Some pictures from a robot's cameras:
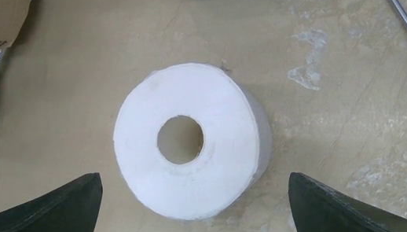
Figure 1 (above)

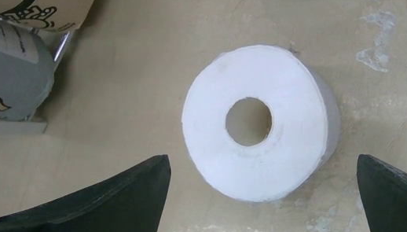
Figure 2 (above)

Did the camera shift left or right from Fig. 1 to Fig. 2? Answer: left
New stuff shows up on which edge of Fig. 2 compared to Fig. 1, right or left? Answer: left
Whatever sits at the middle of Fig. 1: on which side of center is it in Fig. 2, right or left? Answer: right
